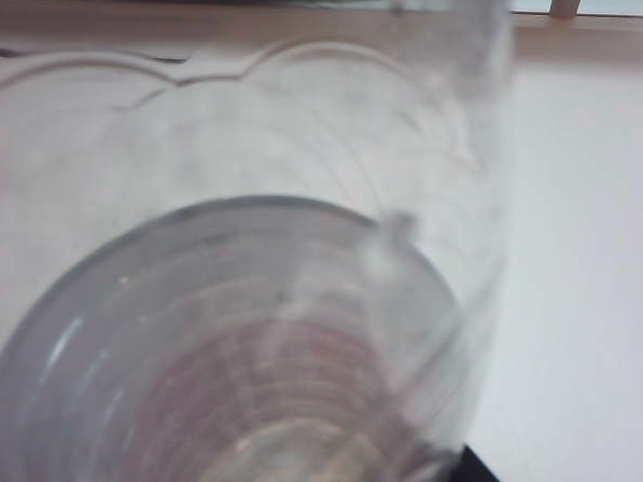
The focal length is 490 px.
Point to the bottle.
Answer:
(243,314)

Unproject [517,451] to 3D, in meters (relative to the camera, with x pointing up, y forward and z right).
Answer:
(-0.076, 0.177, 0.071)

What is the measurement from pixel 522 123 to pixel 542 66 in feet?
0.288

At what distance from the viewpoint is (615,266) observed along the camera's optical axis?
0.774 feet

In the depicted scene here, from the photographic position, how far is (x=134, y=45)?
0.460m

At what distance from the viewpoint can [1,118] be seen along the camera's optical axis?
1.241 feet

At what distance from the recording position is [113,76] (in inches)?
16.41

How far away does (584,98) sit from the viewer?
0.347 meters

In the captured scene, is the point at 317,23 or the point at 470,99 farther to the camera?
the point at 317,23

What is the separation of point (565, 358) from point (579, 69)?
0.880 feet

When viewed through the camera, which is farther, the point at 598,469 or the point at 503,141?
the point at 503,141

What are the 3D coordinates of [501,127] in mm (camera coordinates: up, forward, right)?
(75, 328, 120)

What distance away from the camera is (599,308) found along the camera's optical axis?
21.9 centimetres

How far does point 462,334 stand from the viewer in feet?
0.713

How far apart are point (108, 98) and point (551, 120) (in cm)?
32.9

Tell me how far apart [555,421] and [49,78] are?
451 mm

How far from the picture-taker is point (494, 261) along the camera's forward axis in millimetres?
244

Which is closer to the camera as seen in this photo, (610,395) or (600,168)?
(610,395)
